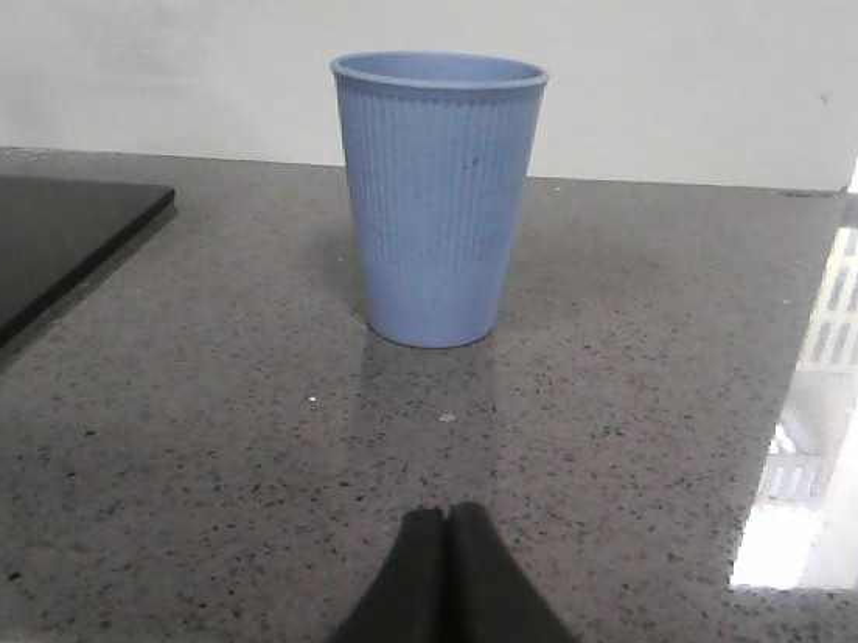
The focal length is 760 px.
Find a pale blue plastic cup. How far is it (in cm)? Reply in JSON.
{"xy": [439, 125], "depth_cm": 25.5}
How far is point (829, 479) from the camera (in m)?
0.257
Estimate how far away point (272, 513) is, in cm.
22.2
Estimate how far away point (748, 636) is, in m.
0.195
